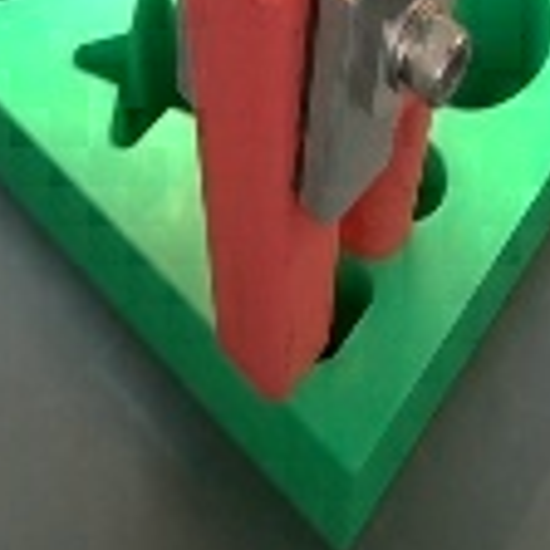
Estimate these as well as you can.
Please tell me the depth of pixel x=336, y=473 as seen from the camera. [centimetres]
19.6
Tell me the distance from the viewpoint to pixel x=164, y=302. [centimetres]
22.3
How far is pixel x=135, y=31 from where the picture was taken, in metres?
0.259
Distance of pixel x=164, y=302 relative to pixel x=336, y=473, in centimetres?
6.3
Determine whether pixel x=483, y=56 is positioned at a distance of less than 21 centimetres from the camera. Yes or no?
no
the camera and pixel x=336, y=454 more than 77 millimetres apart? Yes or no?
yes
